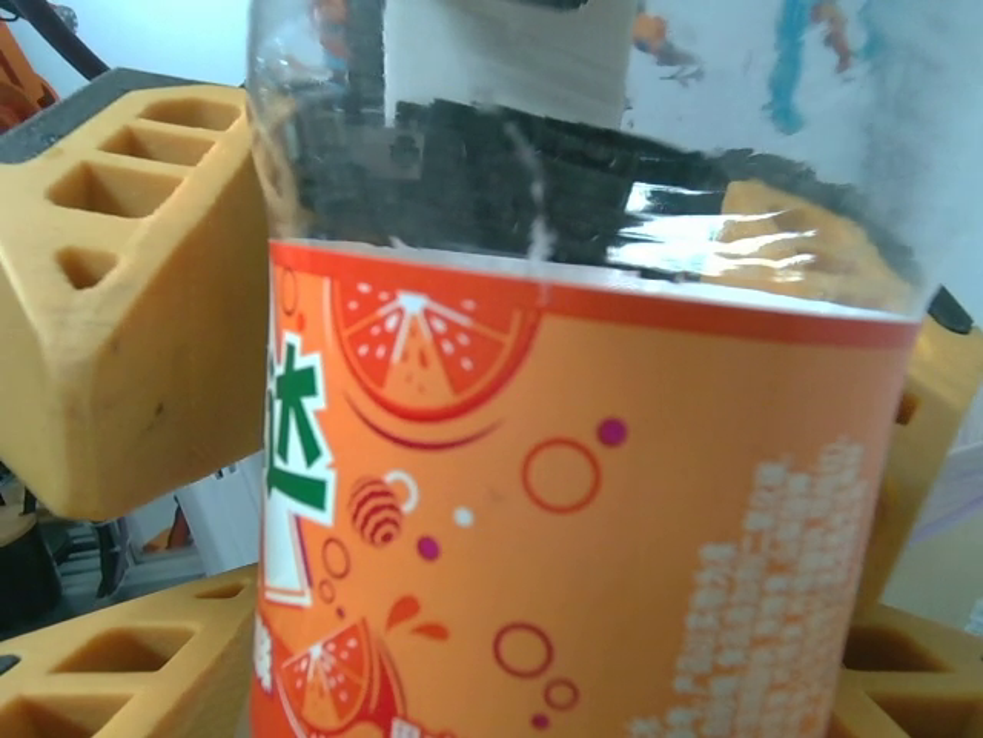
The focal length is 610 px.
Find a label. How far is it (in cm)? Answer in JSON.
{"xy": [564, 511], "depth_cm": 4.6}
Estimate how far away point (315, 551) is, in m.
0.052
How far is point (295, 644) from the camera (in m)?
0.055
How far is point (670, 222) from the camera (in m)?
0.048
